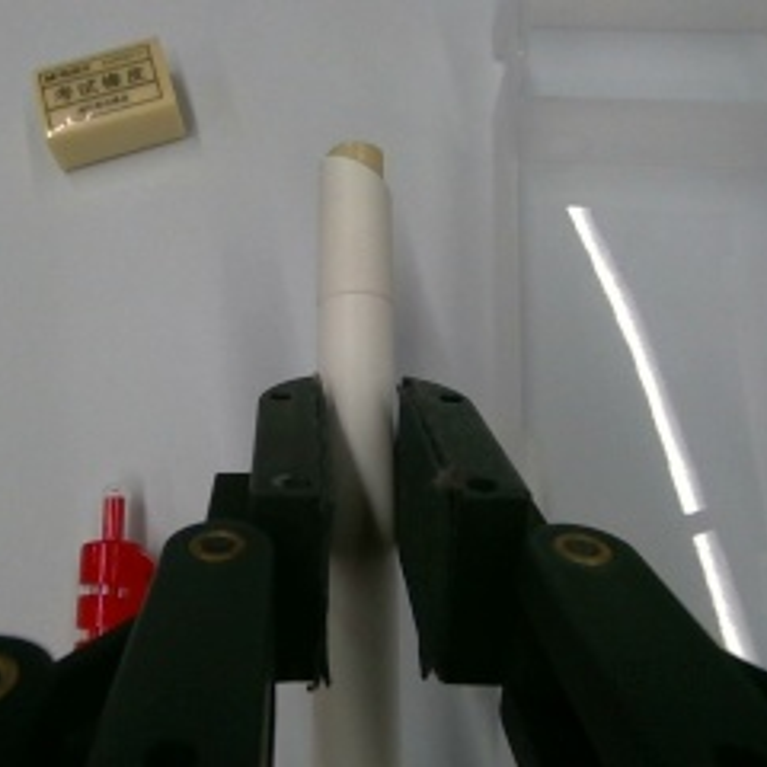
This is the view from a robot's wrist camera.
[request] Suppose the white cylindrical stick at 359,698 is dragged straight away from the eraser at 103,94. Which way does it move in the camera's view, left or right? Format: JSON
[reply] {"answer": "right"}
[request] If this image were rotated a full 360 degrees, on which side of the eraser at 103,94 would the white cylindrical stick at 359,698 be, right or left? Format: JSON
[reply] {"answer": "right"}
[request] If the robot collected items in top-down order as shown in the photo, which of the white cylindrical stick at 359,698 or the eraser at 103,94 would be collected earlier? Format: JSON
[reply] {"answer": "the eraser"}
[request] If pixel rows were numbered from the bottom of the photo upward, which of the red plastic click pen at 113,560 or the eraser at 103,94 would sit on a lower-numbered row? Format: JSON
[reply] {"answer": "the red plastic click pen"}
